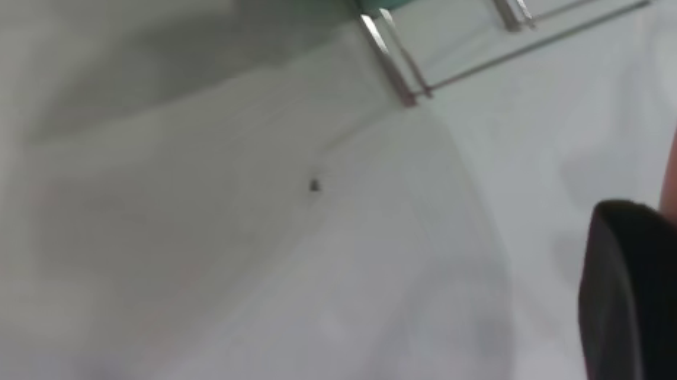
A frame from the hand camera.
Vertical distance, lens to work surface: 25 centimetres
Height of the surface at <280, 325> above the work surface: 0 centimetres
